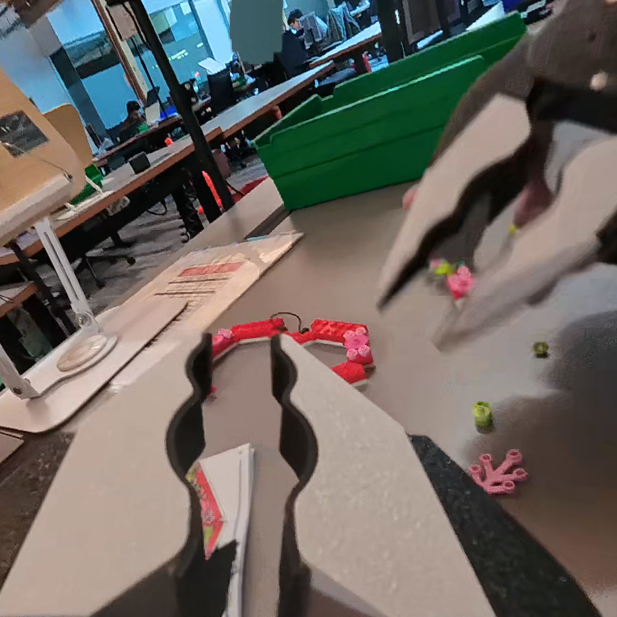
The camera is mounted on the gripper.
Query: Tell me the distance between the camera and the desk @ (x=447, y=398).
Result: ~28.1 centimetres.
Query: Pick the farther one: the point at (x=338, y=507) or the point at (x=425, y=268).
Result: The point at (x=425, y=268).
Query: The point at (x=156, y=154) farther than the point at (x=194, y=515) by?
Result: ~240.2 centimetres.
Query: Is it the case that the point at (x=172, y=260) lies farther from the camera than the point at (x=320, y=582)? Reply YES or NO.
Result: YES.
Query: Tell me the distance between the camera and the point at (x=196, y=506).
Result: ~7.3 centimetres.
